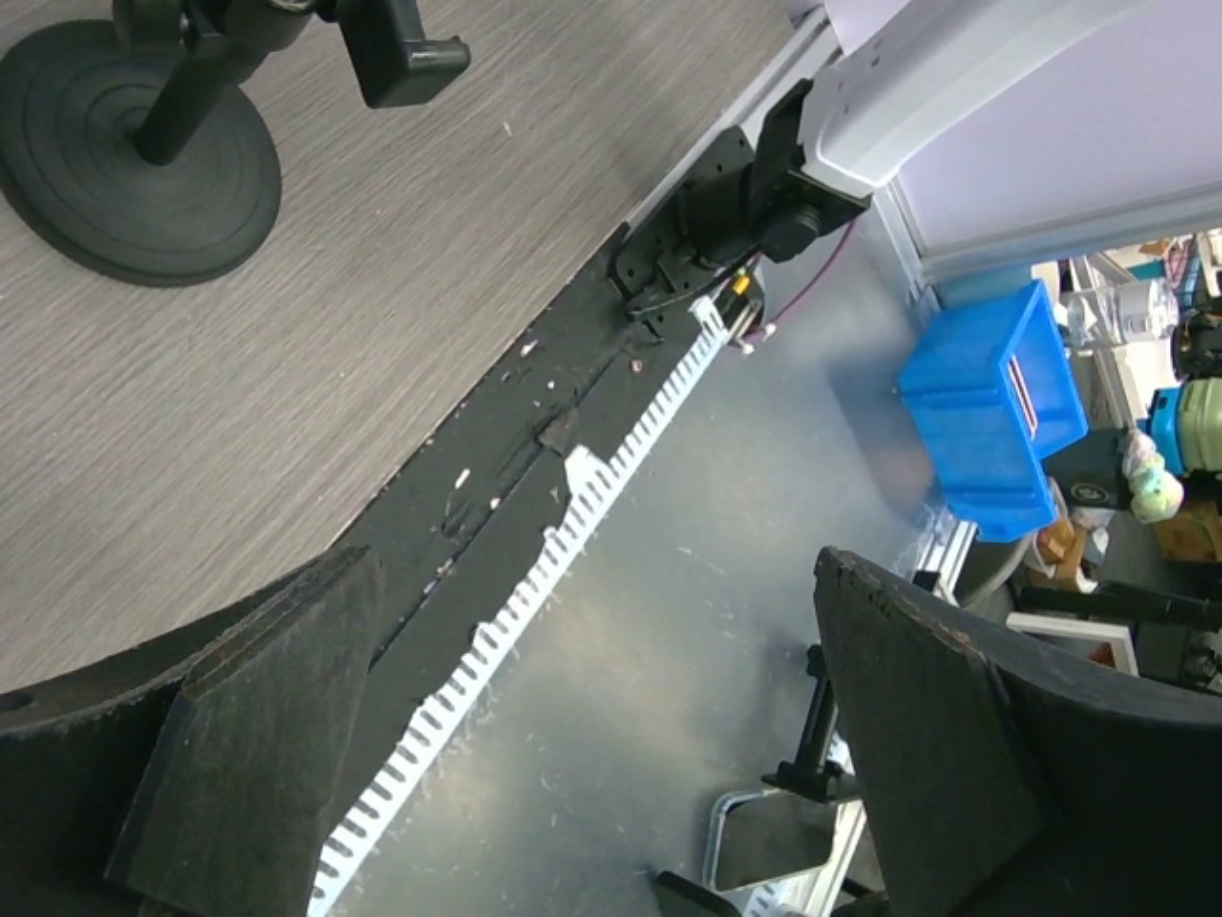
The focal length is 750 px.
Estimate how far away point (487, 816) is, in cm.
44.5
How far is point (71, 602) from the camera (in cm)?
31.4
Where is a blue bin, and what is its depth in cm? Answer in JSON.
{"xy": [957, 383], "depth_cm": 73.6}
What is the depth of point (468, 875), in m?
0.435
